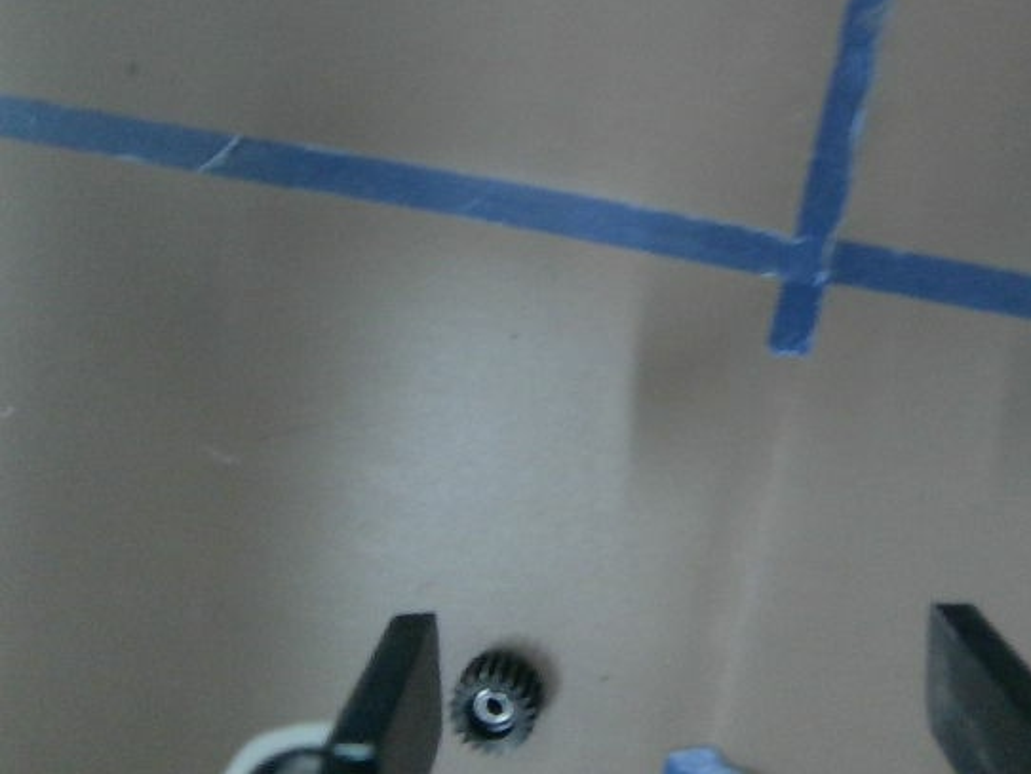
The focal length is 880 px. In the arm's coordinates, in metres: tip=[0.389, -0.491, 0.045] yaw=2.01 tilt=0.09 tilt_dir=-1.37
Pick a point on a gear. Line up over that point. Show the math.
Gear: pixel (497, 696)
Where the gripper would land: (682, 537)
Gap right in the image ≈ -0.045 m
Gap up in the image ≈ -0.040 m
Image right, in the arm's axes = (cos(yaw), sin(yaw)) = (cos(2.01), sin(2.01)) = (-0.425, 0.905)
Image up, in the arm's axes = (-sin(yaw), cos(yaw)) = (-0.905, -0.425)
Move = gap right * image right + gap up * image up = -0.045 * (-0.425, 0.905) + (-0.040) * (-0.905, -0.425) = (0.055, -0.024) m
Goal = tip + move = (0.389, -0.491) + (0.055, -0.024) = (0.444, -0.515) m
Distance to move = sqrt(0.055^2 + (-0.024)^2) = 0.060 m
Lined up to begin with (within 0.02 m)? 0.060 >= 0.02, so no
